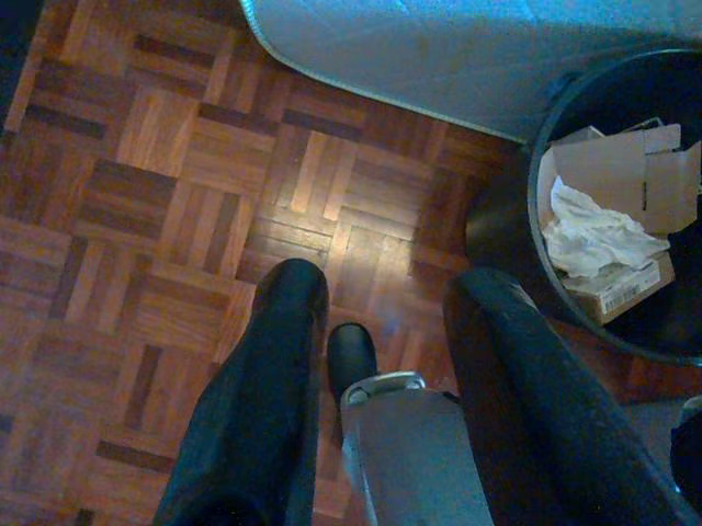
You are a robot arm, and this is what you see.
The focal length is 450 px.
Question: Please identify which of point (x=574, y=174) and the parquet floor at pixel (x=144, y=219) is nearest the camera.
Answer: point (x=574, y=174)

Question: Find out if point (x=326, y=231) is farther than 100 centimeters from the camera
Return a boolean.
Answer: False

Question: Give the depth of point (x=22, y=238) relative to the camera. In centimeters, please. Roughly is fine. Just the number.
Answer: 62

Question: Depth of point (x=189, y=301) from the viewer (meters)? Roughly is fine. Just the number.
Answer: 0.63

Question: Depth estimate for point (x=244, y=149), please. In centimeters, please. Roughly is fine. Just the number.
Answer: 65

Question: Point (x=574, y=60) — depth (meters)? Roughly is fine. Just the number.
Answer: 0.44

